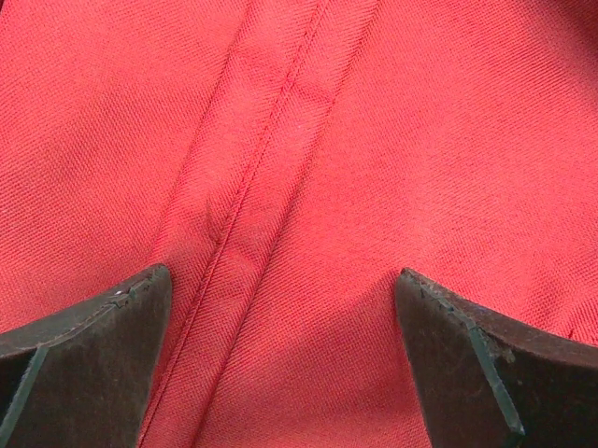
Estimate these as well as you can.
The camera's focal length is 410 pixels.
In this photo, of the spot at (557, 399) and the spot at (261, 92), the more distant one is the spot at (261, 92).
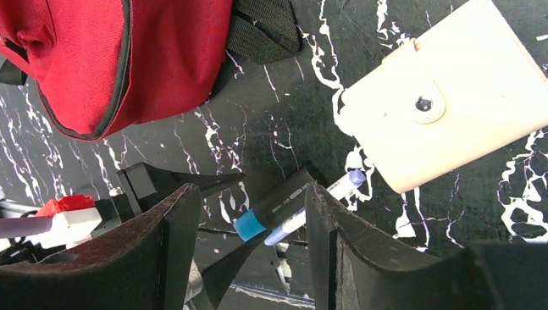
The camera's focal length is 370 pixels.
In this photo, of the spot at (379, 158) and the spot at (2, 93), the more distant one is the spot at (2, 93).
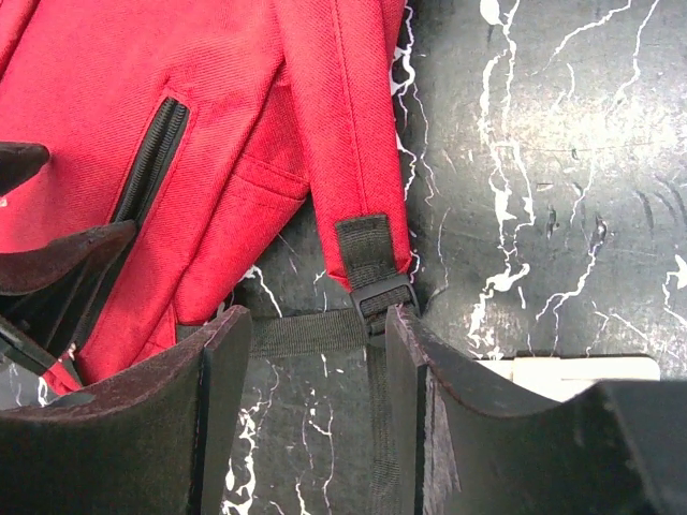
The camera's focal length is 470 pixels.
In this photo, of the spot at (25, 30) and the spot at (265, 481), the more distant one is the spot at (265, 481).
